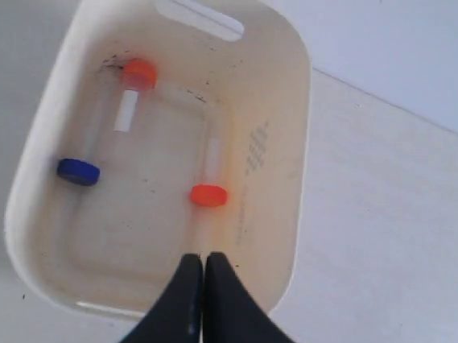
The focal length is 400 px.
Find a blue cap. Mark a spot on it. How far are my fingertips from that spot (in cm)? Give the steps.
Where the fingertips would meet: pixel (205, 281), depth ≈ 12.0 cm
Blue cap: pixel (79, 171), depth ≈ 33.9 cm
Ahead = object depth - fingertip depth = 33.9 - 12.0 = 21.9 cm
Right of the fingertips ≈ -10.9 cm
Down from the fingertips ≈ -3.6 cm
Total distance = sqrt(ahead^2 + right^2 + down^2) = sqrt(21.9^2 + (-10.9)^2 + (-3.6)^2) = 24.7 cm
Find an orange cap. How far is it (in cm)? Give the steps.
Pixel: (208, 194)
Edge pixels: (189, 195), (228, 195)
Apparent span = 228 - 189 = 39 px
True span ≈ 3.7 cm
Depth = focal length * true span / apparent span = 400 * 3.7 / 39 = 37.9 cm
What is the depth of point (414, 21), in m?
0.411
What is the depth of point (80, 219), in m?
0.355
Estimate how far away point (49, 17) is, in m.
0.404
